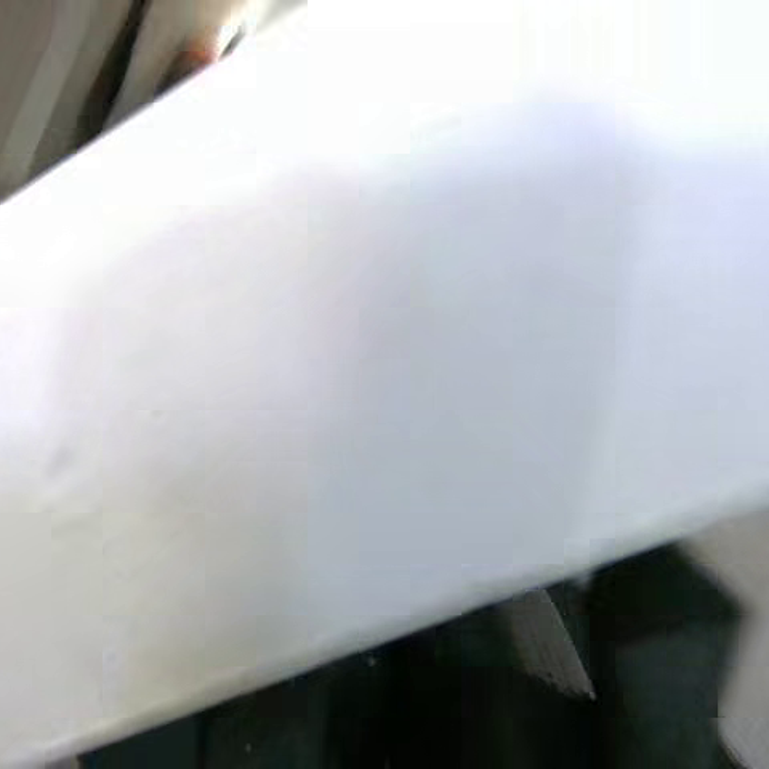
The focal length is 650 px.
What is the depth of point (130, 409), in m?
0.07
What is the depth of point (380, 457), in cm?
6.1
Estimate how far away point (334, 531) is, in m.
0.06
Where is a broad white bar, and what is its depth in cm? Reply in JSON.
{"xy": [274, 401], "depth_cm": 6.5}
